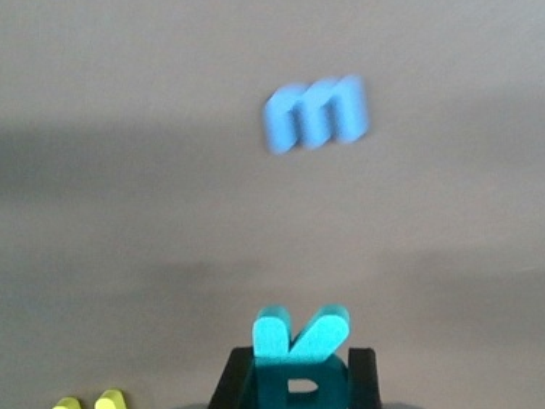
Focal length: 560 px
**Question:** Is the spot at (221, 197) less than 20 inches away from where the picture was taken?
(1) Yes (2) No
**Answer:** (1) Yes

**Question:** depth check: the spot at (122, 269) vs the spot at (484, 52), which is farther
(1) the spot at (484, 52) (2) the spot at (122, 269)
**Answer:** (2) the spot at (122, 269)

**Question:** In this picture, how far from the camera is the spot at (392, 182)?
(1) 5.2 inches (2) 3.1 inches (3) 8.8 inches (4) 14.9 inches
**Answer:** (3) 8.8 inches

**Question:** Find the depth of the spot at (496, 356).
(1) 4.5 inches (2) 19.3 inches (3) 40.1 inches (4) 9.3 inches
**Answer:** (4) 9.3 inches

